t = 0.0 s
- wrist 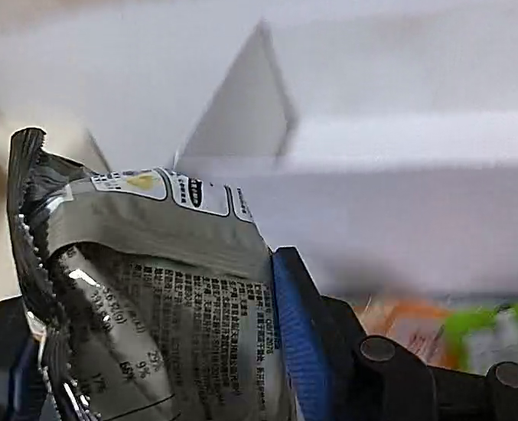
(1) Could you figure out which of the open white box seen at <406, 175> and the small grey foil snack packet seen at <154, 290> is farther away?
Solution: open white box
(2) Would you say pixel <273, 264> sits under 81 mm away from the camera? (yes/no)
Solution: no
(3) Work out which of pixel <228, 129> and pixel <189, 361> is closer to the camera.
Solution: pixel <189, 361>
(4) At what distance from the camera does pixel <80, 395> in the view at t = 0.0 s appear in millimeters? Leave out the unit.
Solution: 87
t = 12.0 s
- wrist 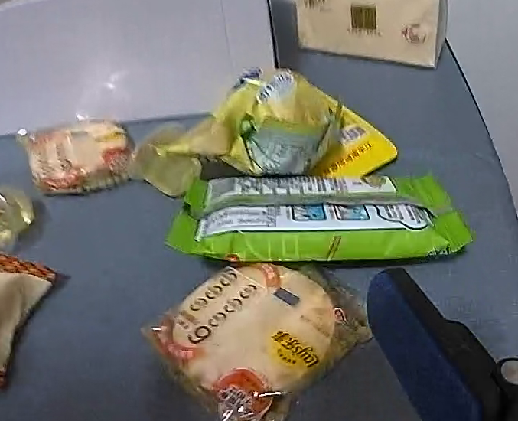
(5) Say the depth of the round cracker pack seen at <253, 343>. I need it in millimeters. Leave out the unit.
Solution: 200
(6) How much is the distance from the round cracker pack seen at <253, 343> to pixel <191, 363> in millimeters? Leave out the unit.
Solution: 28
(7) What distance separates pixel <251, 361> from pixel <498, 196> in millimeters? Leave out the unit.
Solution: 191
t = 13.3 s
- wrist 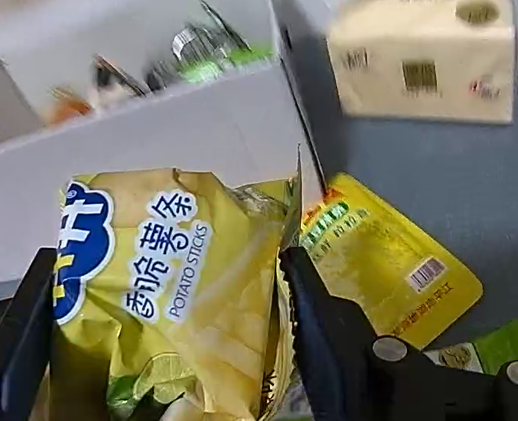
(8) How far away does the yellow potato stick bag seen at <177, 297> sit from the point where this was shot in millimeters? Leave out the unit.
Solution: 93
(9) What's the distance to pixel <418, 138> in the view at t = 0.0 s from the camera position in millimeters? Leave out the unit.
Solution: 414
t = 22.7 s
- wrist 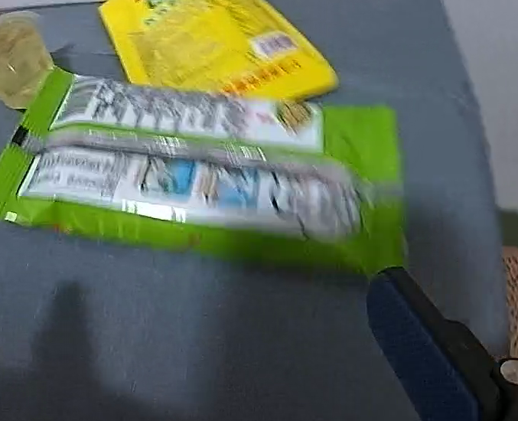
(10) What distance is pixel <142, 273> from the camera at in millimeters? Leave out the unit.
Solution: 175
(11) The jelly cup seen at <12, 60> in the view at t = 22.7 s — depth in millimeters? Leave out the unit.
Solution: 186
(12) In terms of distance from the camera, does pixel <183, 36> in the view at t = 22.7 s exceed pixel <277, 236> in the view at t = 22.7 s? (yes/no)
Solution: yes
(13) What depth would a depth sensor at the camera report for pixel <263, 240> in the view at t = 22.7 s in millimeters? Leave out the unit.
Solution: 167
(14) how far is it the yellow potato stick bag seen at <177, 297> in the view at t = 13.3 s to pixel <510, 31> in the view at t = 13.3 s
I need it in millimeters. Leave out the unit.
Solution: 264
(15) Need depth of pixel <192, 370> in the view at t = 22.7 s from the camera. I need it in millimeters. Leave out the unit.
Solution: 157
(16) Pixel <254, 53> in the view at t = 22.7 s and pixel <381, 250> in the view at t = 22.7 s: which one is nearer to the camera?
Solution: pixel <381, 250> in the view at t = 22.7 s
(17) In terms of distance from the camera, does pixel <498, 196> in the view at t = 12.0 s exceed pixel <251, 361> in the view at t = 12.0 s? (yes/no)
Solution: yes
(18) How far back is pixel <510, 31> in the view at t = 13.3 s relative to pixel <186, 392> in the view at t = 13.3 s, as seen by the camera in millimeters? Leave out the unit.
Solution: 159
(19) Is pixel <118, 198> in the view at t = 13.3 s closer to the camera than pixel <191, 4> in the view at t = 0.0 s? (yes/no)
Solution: yes
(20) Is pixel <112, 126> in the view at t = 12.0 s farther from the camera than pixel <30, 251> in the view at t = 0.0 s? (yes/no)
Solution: yes
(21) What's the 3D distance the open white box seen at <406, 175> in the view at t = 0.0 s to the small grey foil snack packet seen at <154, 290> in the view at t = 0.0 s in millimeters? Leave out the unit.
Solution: 169
